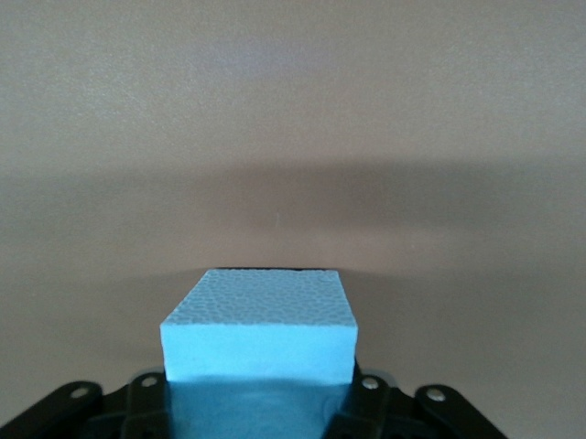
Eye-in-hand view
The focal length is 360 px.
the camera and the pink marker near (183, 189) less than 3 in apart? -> No pink marker in view, so I can't say.
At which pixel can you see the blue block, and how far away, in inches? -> (258, 337), 4.3 in
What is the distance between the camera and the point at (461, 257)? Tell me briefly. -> The range from the camera to the point at (461, 257) is 6.6 in.
